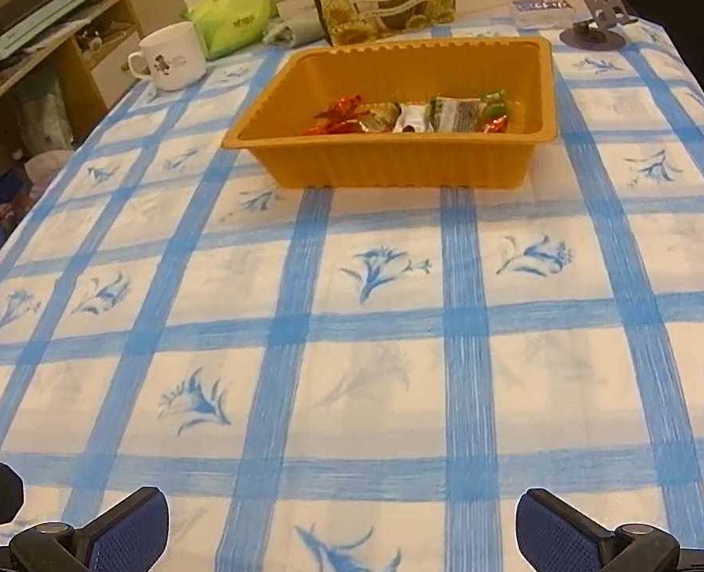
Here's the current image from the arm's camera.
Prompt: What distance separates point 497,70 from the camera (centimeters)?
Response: 57 cm.

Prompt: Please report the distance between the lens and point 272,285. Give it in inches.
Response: 17 in.

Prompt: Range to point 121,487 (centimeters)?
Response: 34 cm.

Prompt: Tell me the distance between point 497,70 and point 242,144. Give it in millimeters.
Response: 274 mm.

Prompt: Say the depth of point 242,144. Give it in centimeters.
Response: 48 cm.

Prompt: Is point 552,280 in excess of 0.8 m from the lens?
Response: Nope.

